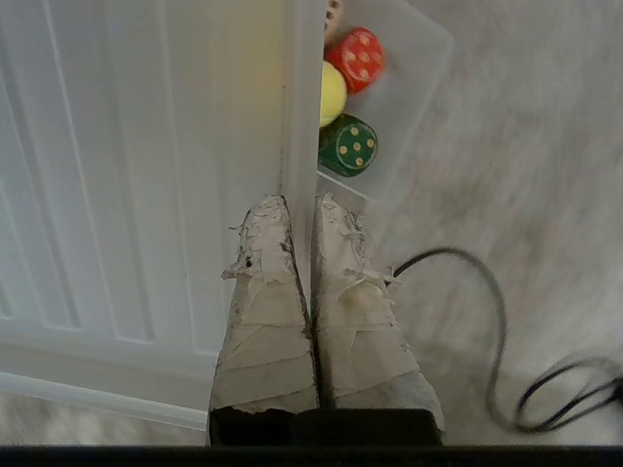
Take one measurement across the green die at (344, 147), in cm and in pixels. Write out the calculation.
Actual size ≈ 6.0 cm
Edge pixels: (333, 171), (359, 119)
Apparent size = √((359 − 333)² + (171 − 119)²) = 58 px
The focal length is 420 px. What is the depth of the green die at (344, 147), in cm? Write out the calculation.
Depth = focal length × actual size ÷ apparent size = 420 × 6.0 ÷ 58 = 43.4 cm
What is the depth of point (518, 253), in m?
0.583
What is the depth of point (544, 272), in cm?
60.2
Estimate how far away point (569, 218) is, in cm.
59.9
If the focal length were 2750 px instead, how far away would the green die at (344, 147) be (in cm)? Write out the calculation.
Depth = focal length × actual size ÷ apparent size = 2750 × 6.0 ÷ 58 = 284.5 cm
